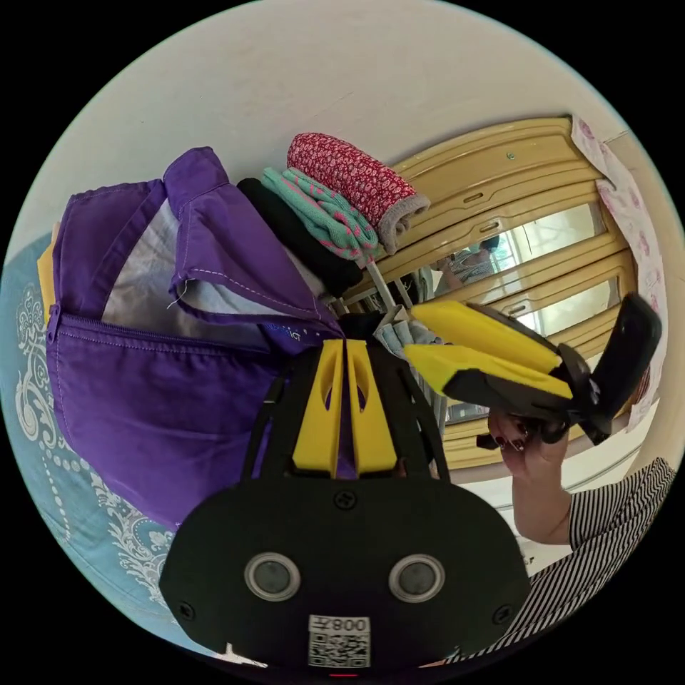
Query: Estimate the distance between the camera and the spot at (x=282, y=419).
[A] 23 mm [B] 41 mm [C] 74 mm [D] 132 mm
Result: [C]
Query: Is the spot at (x=315, y=221) located more distant from the camera compared to the spot at (x=306, y=423)?
[A] Yes [B] No
Result: [A]
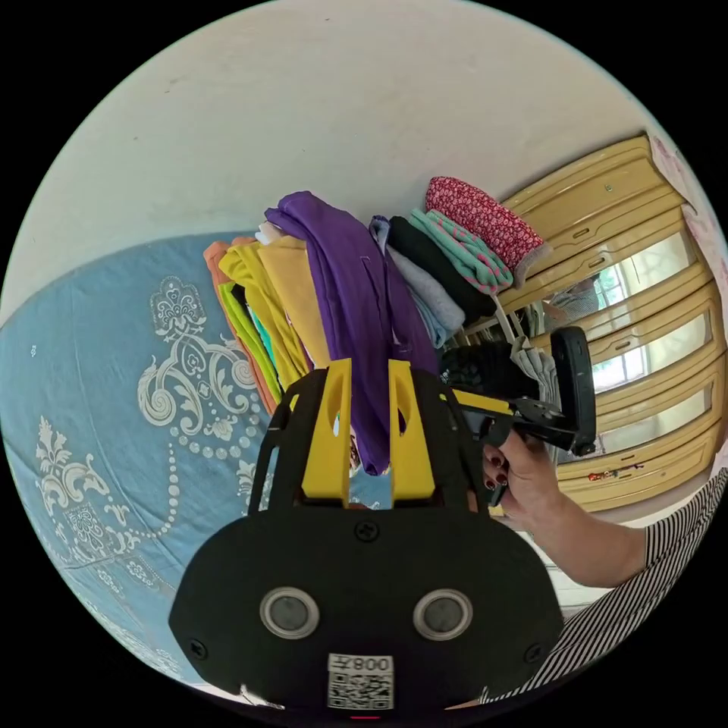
Query: Estimate the distance between the camera and the spot at (x=461, y=229).
[A] 816 mm [B] 542 mm [C] 1228 mm [D] 360 mm
Result: [D]
Query: Is the spot at (x=434, y=283) located more distant from the camera compared to the spot at (x=268, y=401)?
[A] No [B] Yes
Result: [B]
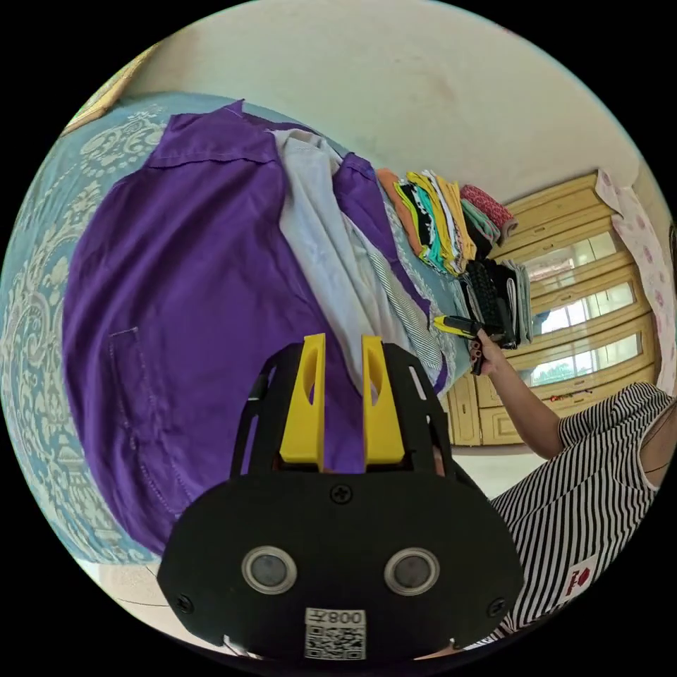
Query: Estimate the distance between the camera and the spot at (x=295, y=403).
[A] 45 mm [B] 15 mm [C] 79 mm [D] 26 mm
Result: [C]
Query: Is the spot at (x=264, y=423) located more distant from the camera compared to the spot at (x=371, y=324)?
[A] No [B] Yes
Result: [A]
